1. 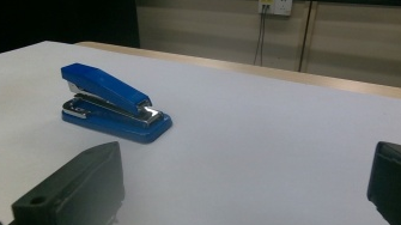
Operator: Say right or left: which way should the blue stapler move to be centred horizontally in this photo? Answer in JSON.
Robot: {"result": "right"}
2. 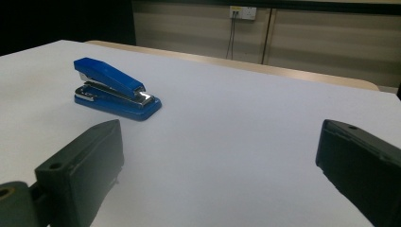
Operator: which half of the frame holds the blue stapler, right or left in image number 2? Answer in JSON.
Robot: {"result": "left"}
